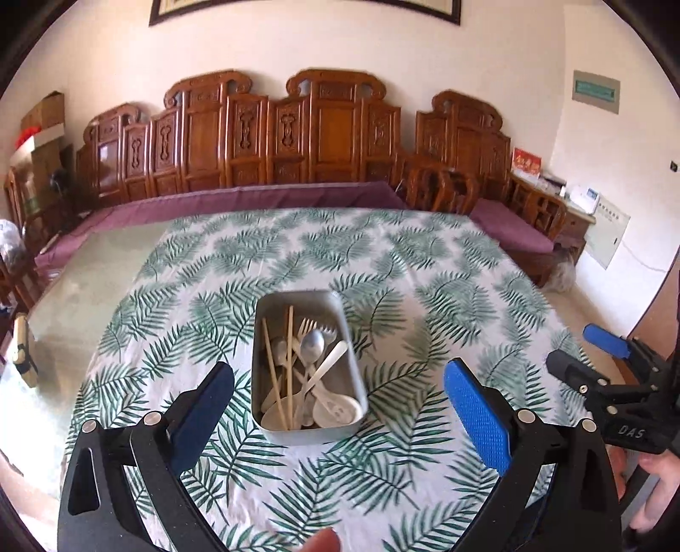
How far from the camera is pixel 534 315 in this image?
1.495ft

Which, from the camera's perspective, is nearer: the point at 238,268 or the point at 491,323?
the point at 491,323

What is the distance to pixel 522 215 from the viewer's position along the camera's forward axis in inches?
49.79

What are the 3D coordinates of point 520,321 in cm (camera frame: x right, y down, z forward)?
(37.1, 6.6, 44.1)

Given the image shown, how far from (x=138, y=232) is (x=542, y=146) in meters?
2.429

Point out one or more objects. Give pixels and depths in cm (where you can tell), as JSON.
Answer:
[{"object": "leaf-print tablecloth", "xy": [383, 255], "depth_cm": 57.8}, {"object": "metal spoon", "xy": [313, 345], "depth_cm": 32.9}, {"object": "carved wooden sofa", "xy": [276, 140], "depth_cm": 116.5}, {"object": "grey metal tray", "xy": [272, 310], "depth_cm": 38.6}, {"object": "side cabinet", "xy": [574, 212]}]

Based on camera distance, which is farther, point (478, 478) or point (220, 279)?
point (220, 279)

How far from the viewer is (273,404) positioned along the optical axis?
275mm

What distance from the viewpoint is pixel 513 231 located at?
3.346 ft

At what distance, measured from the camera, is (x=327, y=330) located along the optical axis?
37.7 centimetres

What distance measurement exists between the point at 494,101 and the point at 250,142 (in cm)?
151.7

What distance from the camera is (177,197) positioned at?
1.120 m

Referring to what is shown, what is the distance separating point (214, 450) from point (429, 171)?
1077 mm

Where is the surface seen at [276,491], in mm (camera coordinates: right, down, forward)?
(-68, 219, 213)

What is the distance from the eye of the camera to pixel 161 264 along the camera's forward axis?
50.2 centimetres

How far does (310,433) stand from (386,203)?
104.3 centimetres

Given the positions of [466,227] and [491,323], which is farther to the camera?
[466,227]

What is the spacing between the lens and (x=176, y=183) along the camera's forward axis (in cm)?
116.4
